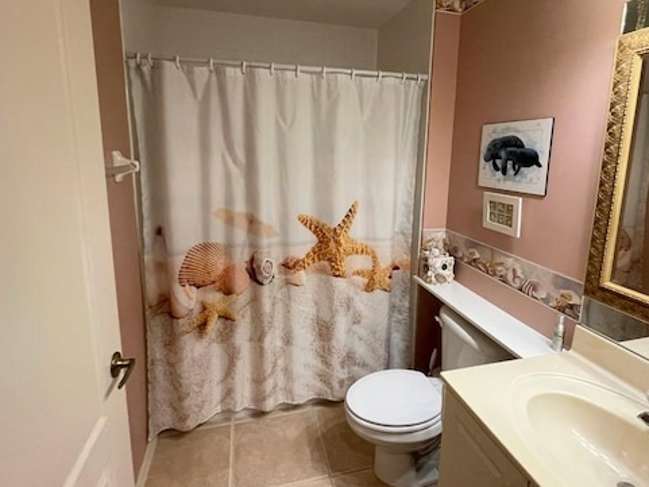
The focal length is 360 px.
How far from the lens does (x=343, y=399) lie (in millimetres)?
2177

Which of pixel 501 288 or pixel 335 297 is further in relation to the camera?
pixel 335 297

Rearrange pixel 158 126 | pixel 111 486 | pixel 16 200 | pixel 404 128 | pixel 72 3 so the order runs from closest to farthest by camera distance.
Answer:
pixel 16 200, pixel 72 3, pixel 111 486, pixel 158 126, pixel 404 128

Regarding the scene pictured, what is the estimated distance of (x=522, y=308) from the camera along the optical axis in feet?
4.93

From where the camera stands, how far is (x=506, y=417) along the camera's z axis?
94 cm

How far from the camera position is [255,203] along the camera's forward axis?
1745mm

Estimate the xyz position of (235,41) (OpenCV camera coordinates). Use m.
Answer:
(-0.56, -1.30, 2.20)

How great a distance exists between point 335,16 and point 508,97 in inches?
49.7

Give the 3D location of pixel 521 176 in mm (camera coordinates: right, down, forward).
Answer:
(812, -282, 1434)

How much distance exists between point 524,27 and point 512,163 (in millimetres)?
550

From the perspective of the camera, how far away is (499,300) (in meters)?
1.62

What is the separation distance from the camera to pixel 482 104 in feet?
5.32

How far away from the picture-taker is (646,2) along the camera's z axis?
940 millimetres

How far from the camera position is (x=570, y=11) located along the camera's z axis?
117cm

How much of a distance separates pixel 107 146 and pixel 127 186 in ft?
0.85

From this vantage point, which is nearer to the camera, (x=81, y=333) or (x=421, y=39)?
(x=81, y=333)

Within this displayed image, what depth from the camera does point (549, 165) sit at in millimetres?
1318

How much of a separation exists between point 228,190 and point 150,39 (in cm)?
97

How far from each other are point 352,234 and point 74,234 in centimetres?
133

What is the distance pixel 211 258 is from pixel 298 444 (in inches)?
41.2

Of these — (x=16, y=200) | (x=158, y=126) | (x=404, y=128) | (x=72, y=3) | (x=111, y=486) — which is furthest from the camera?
(x=404, y=128)

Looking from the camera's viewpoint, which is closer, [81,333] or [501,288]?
[81,333]

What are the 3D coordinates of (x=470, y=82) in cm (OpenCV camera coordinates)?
(72, -80, 170)
